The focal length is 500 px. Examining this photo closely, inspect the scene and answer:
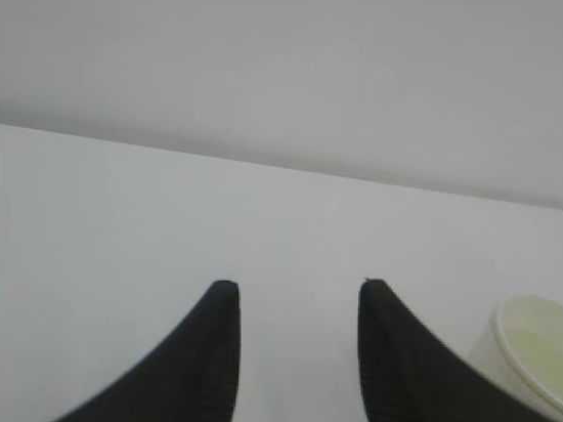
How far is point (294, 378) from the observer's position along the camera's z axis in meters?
0.264

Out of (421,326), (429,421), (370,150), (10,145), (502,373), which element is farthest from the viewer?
(370,150)

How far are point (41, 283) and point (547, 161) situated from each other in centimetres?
51.5

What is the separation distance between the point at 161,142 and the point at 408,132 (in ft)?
0.756

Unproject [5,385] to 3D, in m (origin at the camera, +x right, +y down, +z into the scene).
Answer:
(-0.110, 0.070, 0.210)

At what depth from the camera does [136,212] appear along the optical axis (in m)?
0.327

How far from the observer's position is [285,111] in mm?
430

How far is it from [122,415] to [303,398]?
200 millimetres

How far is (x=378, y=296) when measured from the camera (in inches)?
4.20

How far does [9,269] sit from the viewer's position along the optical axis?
25.6 centimetres

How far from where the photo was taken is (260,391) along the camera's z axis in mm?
250

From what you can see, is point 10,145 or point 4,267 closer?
point 4,267

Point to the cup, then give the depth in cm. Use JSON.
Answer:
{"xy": [558, 361], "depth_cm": 24.4}

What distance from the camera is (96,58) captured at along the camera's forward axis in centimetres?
36.3

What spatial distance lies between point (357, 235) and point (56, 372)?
0.780ft

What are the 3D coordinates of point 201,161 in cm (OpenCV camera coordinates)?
(-6.5, -4.0, 40.4)

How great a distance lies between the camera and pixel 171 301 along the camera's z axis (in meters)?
0.277

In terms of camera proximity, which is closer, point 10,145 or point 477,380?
point 477,380
